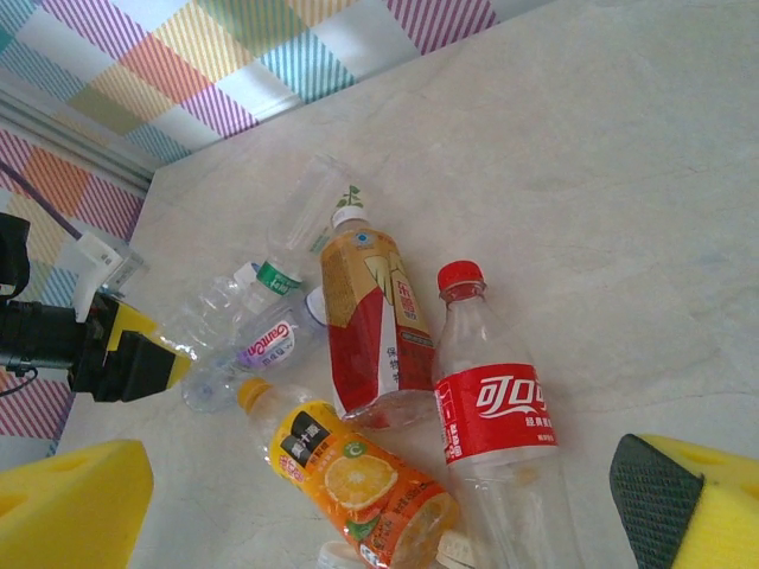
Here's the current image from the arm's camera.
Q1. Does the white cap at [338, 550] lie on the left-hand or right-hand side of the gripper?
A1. left

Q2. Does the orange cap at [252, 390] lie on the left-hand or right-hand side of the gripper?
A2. left

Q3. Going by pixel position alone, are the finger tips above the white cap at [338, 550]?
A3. yes

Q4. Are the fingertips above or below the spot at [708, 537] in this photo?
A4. above

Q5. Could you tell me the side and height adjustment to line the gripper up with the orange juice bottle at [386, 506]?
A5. right 0.5 centimetres, down 15.6 centimetres

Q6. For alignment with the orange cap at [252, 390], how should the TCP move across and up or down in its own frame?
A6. left 10.5 centimetres, down 17.9 centimetres

